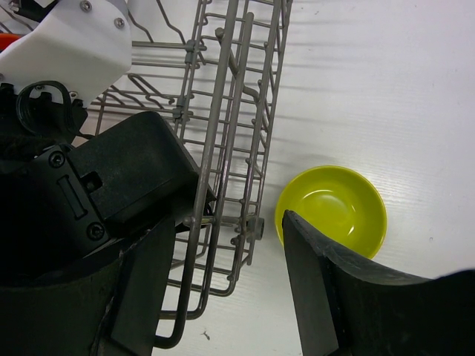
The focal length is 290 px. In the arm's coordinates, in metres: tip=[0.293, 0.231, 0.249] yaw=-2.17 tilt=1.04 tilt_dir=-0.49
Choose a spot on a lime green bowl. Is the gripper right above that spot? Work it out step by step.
Lime green bowl: pixel (335, 211)
Spot straight below the gripper: (268, 223)
Offset right in the image ~ 0.079 m
Offset up in the image ~ 0.013 m
Image right, in the arm's axes = (cos(yaw), sin(yaw)) = (cos(-2.17), sin(-2.17)) = (-0.564, -0.826)
Image up, in the arm's axes = (-sin(yaw), cos(yaw)) = (0.826, -0.564)
Move = offset right * image right + offset up * image up = 0.079 * (-0.564, -0.826) + 0.013 * (0.826, -0.564) = (-0.034, -0.073) m
New position = tip + move = (0.293, 0.231) + (-0.034, -0.073) = (0.259, 0.158) m
Length of the move = sqrt((-0.034)**2 + (-0.073)**2) = 0.081 m
Lined up (within 0.02 m)? 0.081 >= 0.02, so no
